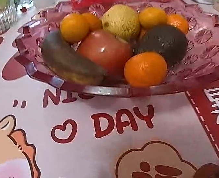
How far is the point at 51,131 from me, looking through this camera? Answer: About 0.210 m from the camera.
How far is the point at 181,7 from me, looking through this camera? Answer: About 0.305 m from the camera.
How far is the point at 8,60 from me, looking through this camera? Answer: About 0.327 m from the camera.
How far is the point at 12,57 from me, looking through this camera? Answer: About 0.333 m from the camera.
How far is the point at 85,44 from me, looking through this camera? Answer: About 0.222 m from the camera.
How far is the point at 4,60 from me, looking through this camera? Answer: About 0.330 m from the camera.
